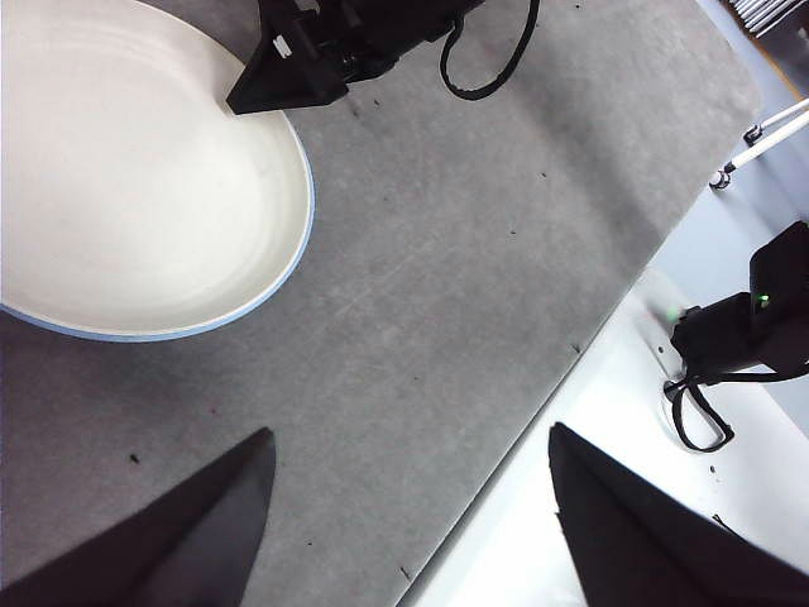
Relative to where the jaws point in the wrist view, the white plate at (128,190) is 21mm up.
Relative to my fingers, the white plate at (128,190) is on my left.
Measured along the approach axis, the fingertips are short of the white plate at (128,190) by 202mm.
